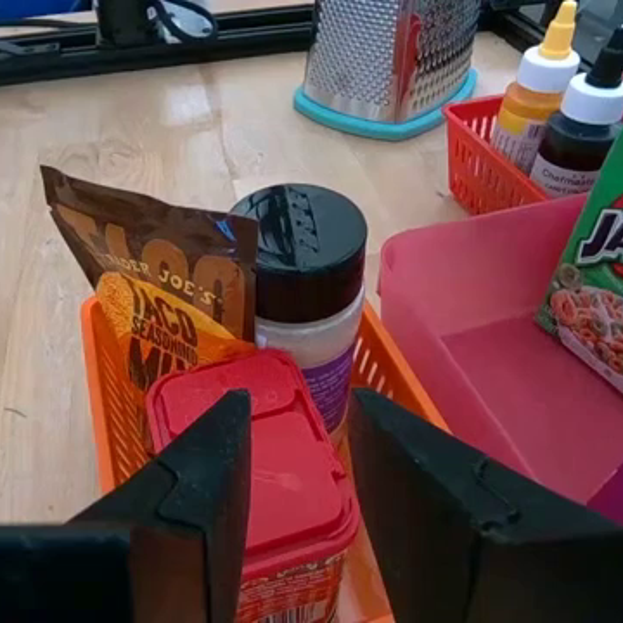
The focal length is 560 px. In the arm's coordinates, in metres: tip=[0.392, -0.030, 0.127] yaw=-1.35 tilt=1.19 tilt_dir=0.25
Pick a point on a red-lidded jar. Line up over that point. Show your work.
Red-lidded jar: at (303, 509)
Where the gripper would land: (297, 519)
Error right in the image ≈ 0.003 m
Error up in the image ≈ 0.002 m
Image right, in the arm's axes = (cos(yaw), sin(yaw)) = (cos(-1.35), sin(-1.35)) = (0.219, -0.976)
Image up, in the arm's axes = (-sin(yaw), cos(yaw)) = (0.976, 0.219)
Move = error right × image right + error up × image up = 0.003 × (0.219, -0.976) + 0.002 × (0.976, 0.219) = (0.003, -0.002) m
Goal = tip + move = (0.392, -0.030) + (0.003, -0.002) = (0.395, -0.032) m
Length of the move = √(0.003² + (-0.002)²) = 0.004 m
Lined up to begin with (within 0.02 m)? 0.004 < 0.02, so yes
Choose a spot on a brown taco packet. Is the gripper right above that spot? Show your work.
Brown taco packet: at (165, 256)
Where the gripper would land: (297, 519)
Error right in the image ≈ -0.036 m
Error up in the image ≈ 0.069 m
Image right, in the arm's axes = (cos(yaw), sin(yaw)) = (cos(-1.35), sin(-1.35)) = (0.219, -0.976)
Image up, in the arm's axes = (-sin(yaw), cos(yaw)) = (0.976, 0.219)
Move = error right × image right + error up × image up = -0.036 × (0.219, -0.976) + 0.069 × (0.976, 0.219) = (0.059, 0.050) m
Goal = tip + move = (0.392, -0.030) + (0.059, 0.050) = (0.451, 0.020) m
Length of the move = √(0.059² + 0.050²) = 0.077 m
Lined up (within 0.02 m)? 0.077 ≥ 0.02, so no
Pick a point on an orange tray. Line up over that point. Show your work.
Orange tray: at (381, 369)
Where the gripper would land: (297, 519)
Error right in the image ≈ 0.038 m
Error up in the image ≈ 0.078 m
Image right, in the arm's axes = (cos(yaw), sin(yaw)) = (cos(-1.35), sin(-1.35)) = (0.219, -0.976)
Image up, in the arm's axes = (-sin(yaw), cos(yaw)) = (0.976, 0.219)
Move = error right × image right + error up × image up = 0.038 × (0.219, -0.976) + 0.078 × (0.976, 0.219) = (0.084, -0.020) m
Goal = tip + move = (0.392, -0.030) + (0.084, -0.020) = (0.476, -0.050) m
Length of the move = √(0.084² + (-0.020)²) = 0.086 m
Lined up to begin with (within 0.02 m)? 0.086 ≥ 0.02, so no
